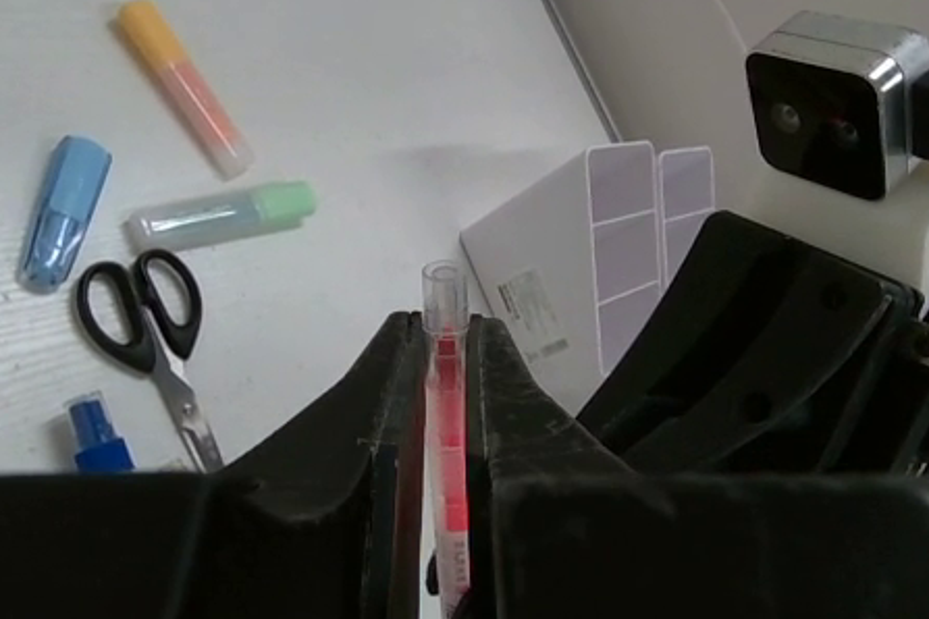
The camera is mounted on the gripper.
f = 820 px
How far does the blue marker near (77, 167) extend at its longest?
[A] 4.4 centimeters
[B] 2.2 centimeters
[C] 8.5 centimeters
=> [C] 8.5 centimeters
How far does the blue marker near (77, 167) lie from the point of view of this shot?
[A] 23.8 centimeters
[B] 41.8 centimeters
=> [B] 41.8 centimeters
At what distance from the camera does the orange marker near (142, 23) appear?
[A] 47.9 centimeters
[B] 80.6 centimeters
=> [A] 47.9 centimeters
